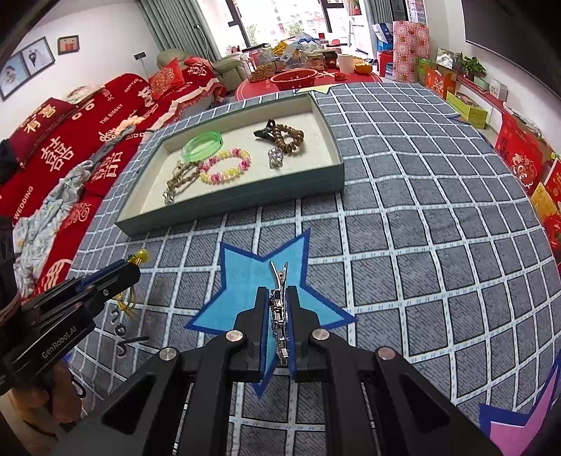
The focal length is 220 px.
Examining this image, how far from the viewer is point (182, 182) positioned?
0.268m

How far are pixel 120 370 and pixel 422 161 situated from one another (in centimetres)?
41.2

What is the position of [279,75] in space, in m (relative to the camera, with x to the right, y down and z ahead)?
(0.020, -0.658, 0.682)

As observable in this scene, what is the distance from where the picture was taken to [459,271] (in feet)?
0.419

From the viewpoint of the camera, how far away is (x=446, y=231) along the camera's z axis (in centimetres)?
15.0

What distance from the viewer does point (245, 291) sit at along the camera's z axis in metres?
0.173

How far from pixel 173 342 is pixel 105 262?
196mm

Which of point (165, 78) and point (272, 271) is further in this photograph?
point (165, 78)

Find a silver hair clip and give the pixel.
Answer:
(278,280)

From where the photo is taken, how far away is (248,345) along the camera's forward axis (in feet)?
0.242

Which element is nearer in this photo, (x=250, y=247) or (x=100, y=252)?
(x=250, y=247)

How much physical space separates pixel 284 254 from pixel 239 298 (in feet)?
0.172

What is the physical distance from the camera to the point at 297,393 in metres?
0.119

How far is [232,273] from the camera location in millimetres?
186

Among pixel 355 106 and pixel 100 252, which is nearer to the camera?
pixel 100 252

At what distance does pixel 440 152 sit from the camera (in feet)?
0.659

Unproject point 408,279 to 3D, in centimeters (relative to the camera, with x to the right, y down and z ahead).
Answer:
(10.3, 3.0, 14.1)

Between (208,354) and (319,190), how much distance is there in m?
0.176
